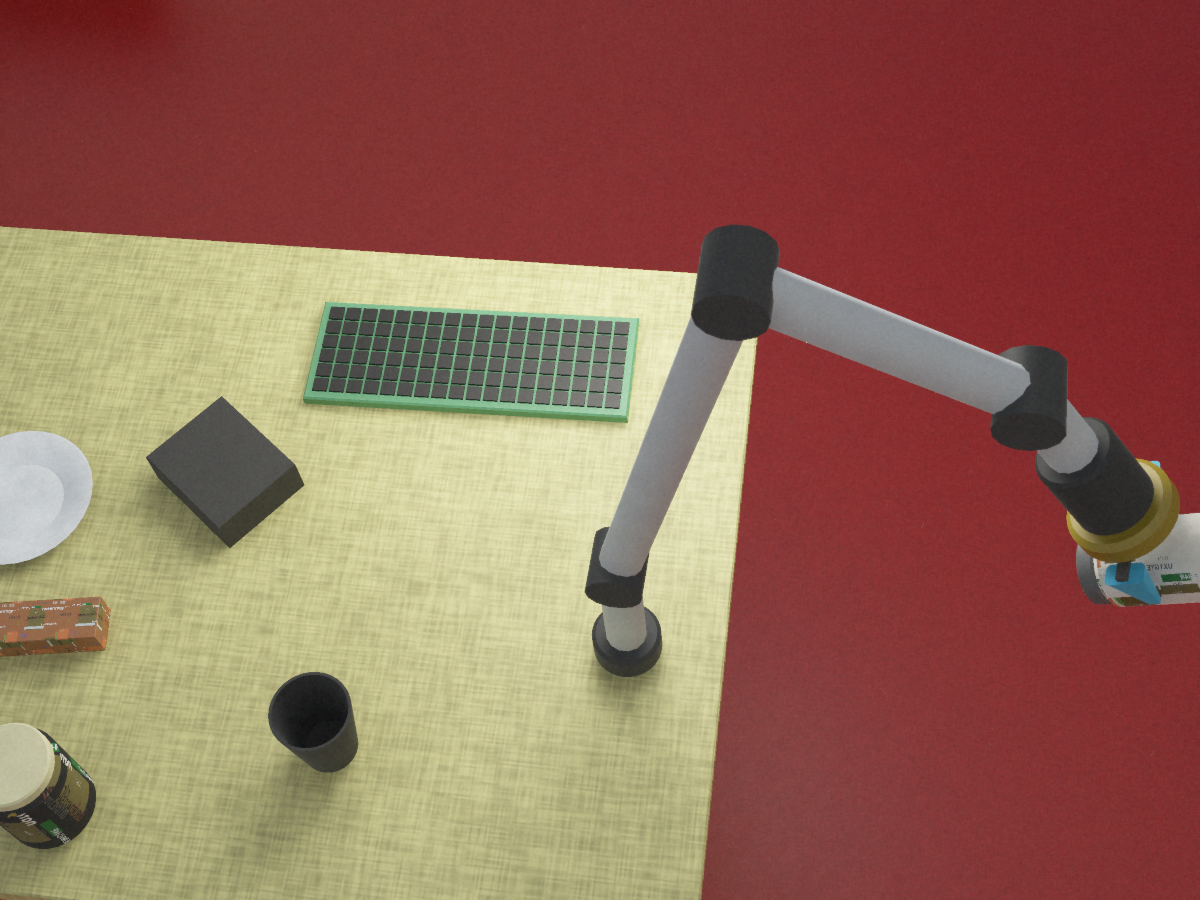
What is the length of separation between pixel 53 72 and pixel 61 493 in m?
1.69

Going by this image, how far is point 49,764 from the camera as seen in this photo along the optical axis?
58.84 inches

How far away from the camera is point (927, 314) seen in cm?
278.2

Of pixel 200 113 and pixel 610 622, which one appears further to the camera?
pixel 200 113

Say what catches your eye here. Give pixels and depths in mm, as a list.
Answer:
- box (225, 471): 1726 mm
- keyboard (474, 361): 1810 mm

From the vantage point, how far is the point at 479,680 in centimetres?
163.9

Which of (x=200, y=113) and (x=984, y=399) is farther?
(x=200, y=113)

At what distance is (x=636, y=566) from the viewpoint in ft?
4.75

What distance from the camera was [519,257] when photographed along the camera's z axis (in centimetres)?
289.9

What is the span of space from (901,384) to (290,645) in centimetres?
135.7

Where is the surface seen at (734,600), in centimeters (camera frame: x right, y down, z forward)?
(20.7, 23.2, 254.1)

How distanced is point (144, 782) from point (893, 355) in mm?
898

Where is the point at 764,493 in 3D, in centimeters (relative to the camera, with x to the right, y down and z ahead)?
(26.2, 6.9, 263.1)

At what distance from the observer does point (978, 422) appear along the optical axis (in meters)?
2.67

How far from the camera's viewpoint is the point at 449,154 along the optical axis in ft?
9.93

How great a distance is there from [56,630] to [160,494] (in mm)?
190

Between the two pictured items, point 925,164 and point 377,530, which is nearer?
point 377,530

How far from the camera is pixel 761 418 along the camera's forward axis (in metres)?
2.70
